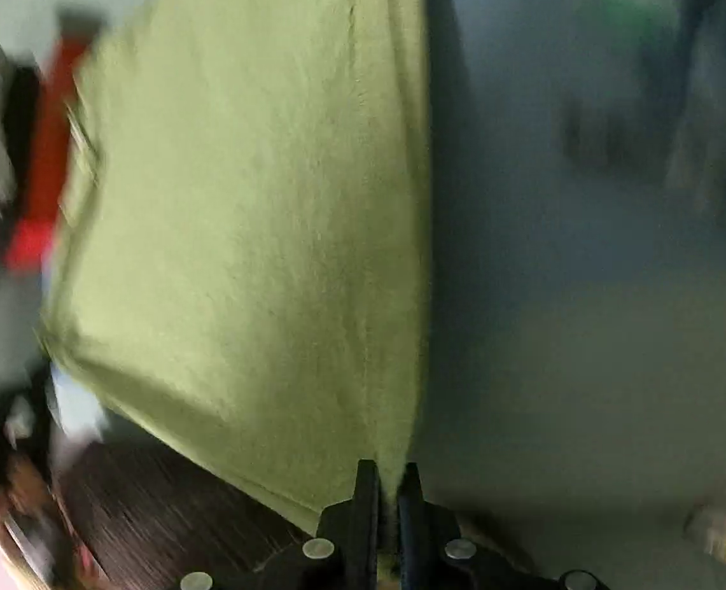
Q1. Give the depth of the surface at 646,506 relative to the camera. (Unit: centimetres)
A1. 9.6 centimetres

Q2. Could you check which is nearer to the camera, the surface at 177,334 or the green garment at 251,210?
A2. the green garment at 251,210

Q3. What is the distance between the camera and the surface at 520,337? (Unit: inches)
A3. 4.6 inches

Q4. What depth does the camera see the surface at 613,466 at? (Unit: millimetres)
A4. 101 millimetres

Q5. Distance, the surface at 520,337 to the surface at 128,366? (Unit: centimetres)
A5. 23.8 centimetres

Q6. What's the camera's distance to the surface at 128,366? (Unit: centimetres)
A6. 22.7 centimetres

